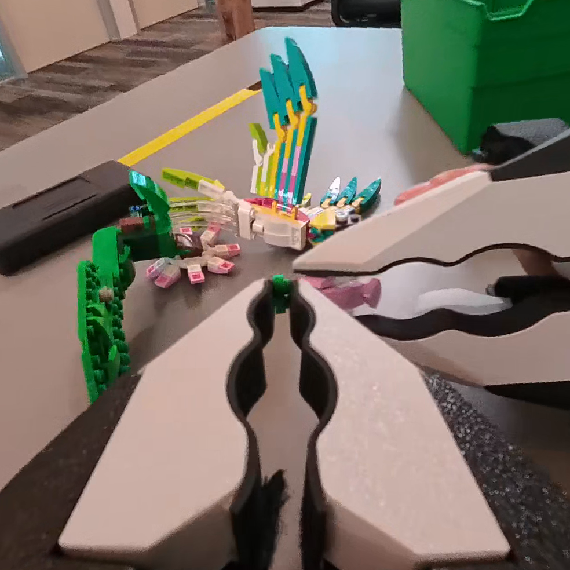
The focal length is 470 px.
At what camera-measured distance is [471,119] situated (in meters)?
0.360

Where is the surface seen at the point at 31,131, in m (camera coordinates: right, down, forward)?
(-1.433, -0.825, 2.724)

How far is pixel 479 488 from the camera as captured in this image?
0.070 m

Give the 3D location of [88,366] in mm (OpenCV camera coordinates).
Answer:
(-72, 32, 166)

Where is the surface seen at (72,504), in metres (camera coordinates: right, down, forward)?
(-0.032, 0.033, 0.066)

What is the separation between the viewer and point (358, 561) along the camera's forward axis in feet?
0.217

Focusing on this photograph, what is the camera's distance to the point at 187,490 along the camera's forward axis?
68mm

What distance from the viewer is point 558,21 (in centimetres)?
31.8

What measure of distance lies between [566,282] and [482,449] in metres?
0.116

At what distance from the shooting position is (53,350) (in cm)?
25.7

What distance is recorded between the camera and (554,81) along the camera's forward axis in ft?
1.132

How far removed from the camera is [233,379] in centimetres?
9.3

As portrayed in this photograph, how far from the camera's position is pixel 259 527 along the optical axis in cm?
16.6
